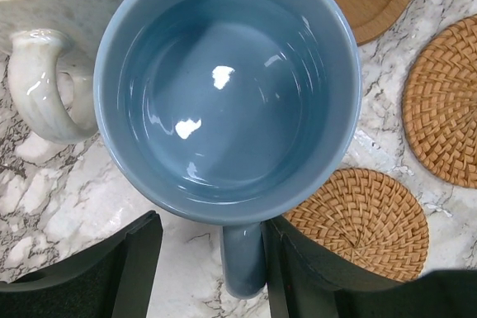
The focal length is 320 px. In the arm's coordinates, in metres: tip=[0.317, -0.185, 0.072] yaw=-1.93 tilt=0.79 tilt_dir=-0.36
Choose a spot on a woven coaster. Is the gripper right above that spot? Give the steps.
Woven coaster: pixel (446, 90)
Going straight down, the gripper lands at: (213, 199)
Gap right in the image ≈ 0.142 m
Gap up in the image ≈ 0.067 m
Image right, in the arm's axes = (cos(yaw), sin(yaw)) = (cos(-1.93), sin(-1.93)) = (-0.352, -0.936)
Image up, in the arm's axes = (-sin(yaw), cos(yaw)) = (0.936, -0.352)
Move = gap right · image right + gap up · image up = 0.142 · (-0.352, -0.936) + 0.067 · (0.936, -0.352) = (0.013, -0.156) m
Goal = tip + move = (0.317, -0.185) + (0.013, -0.156) = (0.330, -0.341) m
Distance to move = √(0.013² + (-0.156)²) = 0.157 m
Lined up (within 0.02 m)? 0.157 ≥ 0.02, so no
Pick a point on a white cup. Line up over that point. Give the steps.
White cup: pixel (47, 20)
Going straight down, the gripper lands at: (213, 199)
Gap right in the image ≈ -0.055 m
Gap up in the image ≈ 0.076 m
Image right, in the arm's axes = (cos(yaw), sin(yaw)) = (cos(-1.93), sin(-1.93)) = (-0.352, -0.936)
Image up, in the arm's axes = (-sin(yaw), cos(yaw)) = (0.936, -0.352)
Move = gap right · image right + gap up · image up = -0.055 · (-0.352, -0.936) + 0.076 · (0.936, -0.352) = (0.090, 0.025) m
Goal = tip + move = (0.317, -0.185) + (0.090, 0.025) = (0.407, -0.160) m
Distance to move = √(0.090² + 0.025²) = 0.093 m
Already lined up (within 0.02 m)? 0.093 ≥ 0.02, so no
